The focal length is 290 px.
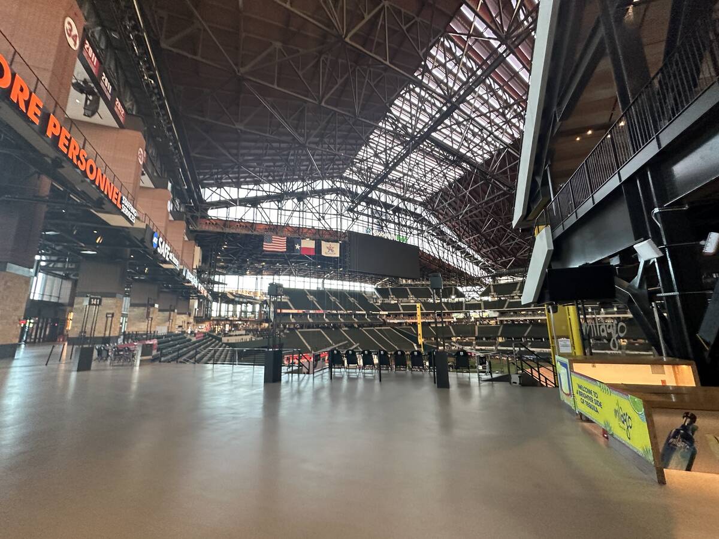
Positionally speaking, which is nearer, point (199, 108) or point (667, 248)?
point (667, 248)

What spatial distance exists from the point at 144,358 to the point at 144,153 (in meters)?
11.6

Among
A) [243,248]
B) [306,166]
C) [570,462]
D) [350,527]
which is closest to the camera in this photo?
[350,527]

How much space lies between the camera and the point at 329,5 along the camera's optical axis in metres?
11.6

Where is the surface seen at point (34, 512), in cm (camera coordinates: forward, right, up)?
(237, -269, -201)

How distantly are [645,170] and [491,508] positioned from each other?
18.7ft

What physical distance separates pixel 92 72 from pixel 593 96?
58.1ft

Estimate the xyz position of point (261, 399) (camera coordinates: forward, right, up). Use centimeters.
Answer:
(669, -229, -303)

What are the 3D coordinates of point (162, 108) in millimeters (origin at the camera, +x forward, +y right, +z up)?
(14945, -10304, 8428)

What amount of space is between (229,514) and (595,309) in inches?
1041

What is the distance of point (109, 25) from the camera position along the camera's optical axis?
11.7 meters

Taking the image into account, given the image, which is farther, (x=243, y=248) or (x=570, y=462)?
(x=243, y=248)

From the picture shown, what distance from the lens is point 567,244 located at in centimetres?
819

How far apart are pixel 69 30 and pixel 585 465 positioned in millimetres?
17384

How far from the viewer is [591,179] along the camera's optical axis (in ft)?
22.5

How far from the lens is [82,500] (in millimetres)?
2547

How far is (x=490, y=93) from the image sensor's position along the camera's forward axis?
1625cm

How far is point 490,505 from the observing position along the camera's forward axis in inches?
99.3

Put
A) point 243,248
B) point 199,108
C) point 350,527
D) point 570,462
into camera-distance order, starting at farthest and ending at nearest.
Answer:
point 243,248 > point 199,108 > point 570,462 > point 350,527

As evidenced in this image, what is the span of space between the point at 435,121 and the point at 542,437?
17391 mm

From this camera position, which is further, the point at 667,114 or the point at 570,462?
the point at 667,114

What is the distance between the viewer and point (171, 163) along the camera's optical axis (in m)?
20.9

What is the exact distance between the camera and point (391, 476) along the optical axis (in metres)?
3.06
